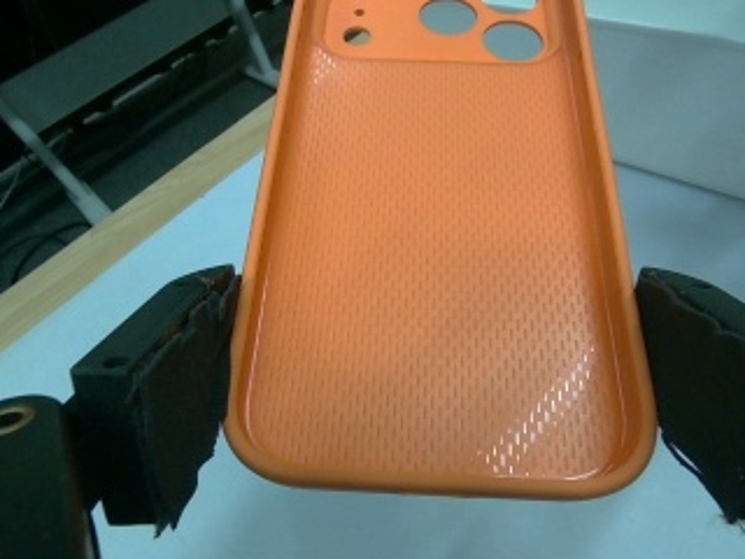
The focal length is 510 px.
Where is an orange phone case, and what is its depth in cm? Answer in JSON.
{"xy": [438, 364], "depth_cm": 8.8}
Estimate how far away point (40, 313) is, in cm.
37.8
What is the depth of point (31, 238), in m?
1.517
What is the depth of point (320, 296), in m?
0.096
